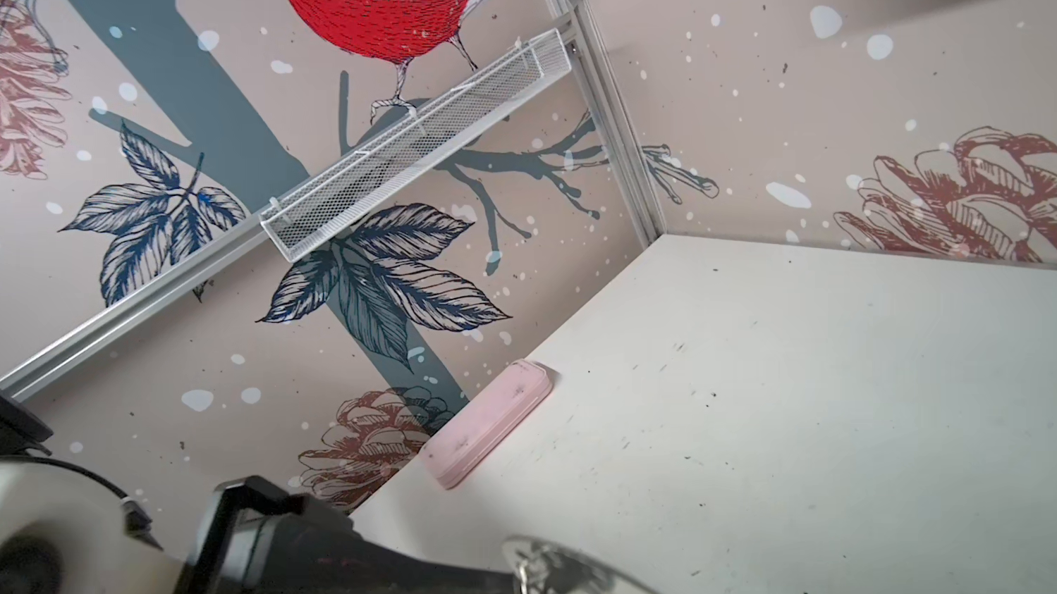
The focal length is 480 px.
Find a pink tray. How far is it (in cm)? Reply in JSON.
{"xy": [491, 418], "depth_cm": 65.6}
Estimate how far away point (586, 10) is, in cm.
73.6
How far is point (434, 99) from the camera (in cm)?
65.4
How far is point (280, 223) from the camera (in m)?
0.581
